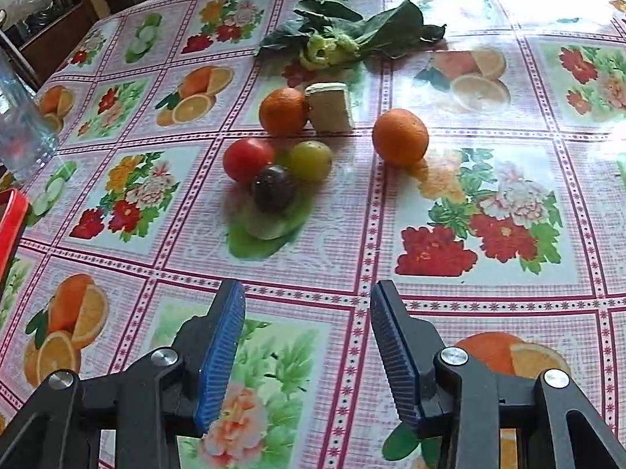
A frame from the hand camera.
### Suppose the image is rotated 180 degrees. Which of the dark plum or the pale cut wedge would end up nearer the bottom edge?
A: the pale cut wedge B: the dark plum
A: the pale cut wedge

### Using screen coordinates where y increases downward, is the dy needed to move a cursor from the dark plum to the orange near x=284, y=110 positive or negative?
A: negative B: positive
A: negative

